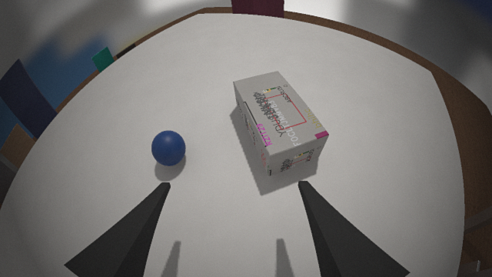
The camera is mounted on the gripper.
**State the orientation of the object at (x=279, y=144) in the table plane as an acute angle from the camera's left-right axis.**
72°.

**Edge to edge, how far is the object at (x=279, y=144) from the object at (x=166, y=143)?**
8.0cm.

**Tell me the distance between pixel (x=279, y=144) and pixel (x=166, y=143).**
11.9cm.

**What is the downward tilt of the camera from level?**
53°.

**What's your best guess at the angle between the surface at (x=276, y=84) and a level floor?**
0°.

